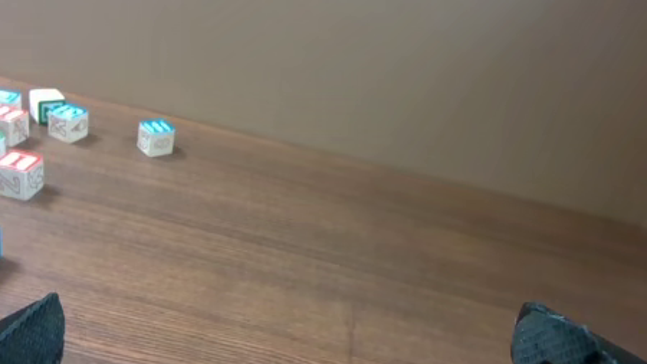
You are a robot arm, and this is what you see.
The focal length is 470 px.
| pixel (22, 295) camera distance | 30.1 centimeters |
| pixel (239, 176) distance to camera | 52.2 centimeters |
| shallower of pixel (572, 186) and pixel (153, 59) | pixel (153, 59) |
| sensor-to-pixel (249, 193) distance | 49.6 centimeters |
| measured depth of pixel (71, 76) | 59.5 centimeters |
| pixel (249, 193) distance from pixel (71, 76) | 31.7 centimeters |
| Euclidean distance pixel (239, 176) to pixel (572, 186) | 47.3 centimeters |
| depth of pixel (590, 51) | 59.3 centimeters |
